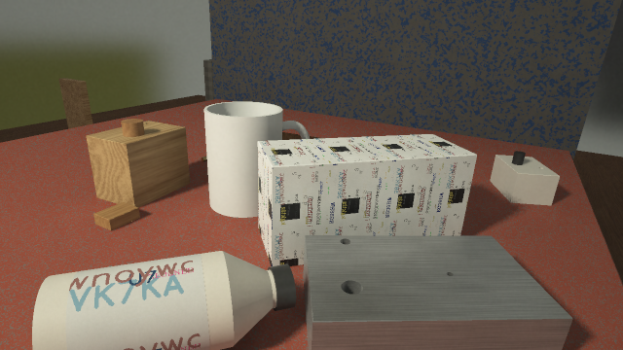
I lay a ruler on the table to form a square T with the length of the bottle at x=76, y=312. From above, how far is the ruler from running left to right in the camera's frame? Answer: 70°.
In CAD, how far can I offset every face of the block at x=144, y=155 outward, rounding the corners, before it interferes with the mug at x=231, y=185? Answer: 2.1 in.
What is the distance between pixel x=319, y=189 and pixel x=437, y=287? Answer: 4.7 in.
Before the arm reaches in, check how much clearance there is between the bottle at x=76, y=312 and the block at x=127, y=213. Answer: 5.7 in.
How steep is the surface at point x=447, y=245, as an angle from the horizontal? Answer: 0°.
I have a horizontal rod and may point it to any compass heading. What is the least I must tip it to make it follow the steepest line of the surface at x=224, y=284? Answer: 37°.
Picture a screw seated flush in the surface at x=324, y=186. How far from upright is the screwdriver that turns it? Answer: 90°.
